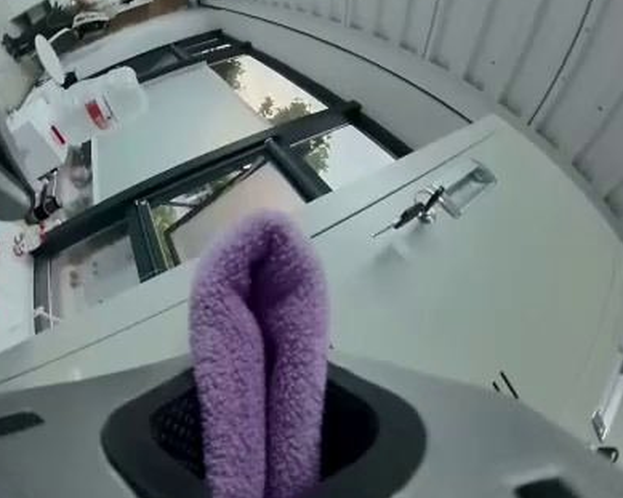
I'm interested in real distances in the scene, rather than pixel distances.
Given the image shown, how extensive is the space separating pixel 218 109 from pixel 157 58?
5.978 ft

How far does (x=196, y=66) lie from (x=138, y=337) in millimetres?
2826

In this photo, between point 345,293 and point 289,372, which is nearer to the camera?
point 289,372

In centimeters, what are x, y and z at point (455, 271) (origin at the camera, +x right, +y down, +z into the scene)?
(12.5, 2.1, 20.1)

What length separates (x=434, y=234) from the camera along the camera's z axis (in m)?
0.216

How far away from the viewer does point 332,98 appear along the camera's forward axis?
1.612 metres

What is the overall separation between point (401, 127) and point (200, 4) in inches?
158.84

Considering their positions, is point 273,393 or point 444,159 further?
point 444,159

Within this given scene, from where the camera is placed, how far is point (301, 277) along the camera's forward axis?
0.241 ft

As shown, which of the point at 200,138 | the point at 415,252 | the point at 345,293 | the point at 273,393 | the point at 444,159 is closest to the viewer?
the point at 273,393

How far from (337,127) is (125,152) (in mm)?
1488

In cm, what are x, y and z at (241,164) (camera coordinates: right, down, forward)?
(-38.2, -47.1, 124.0)

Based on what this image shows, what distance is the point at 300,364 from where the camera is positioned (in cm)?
6.7

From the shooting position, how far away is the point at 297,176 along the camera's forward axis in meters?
1.167

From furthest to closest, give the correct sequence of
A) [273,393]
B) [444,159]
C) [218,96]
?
1. [218,96]
2. [444,159]
3. [273,393]

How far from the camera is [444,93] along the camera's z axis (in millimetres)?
1099

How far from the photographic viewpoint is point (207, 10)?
7.340 feet

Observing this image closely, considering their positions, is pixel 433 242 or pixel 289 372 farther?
pixel 433 242

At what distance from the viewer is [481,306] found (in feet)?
0.617

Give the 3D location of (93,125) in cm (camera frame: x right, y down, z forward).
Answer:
(-98.2, -55.9, 74.2)

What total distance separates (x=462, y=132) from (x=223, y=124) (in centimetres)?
155.1

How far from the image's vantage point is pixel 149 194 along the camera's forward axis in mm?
1030

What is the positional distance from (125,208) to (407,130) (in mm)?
1665
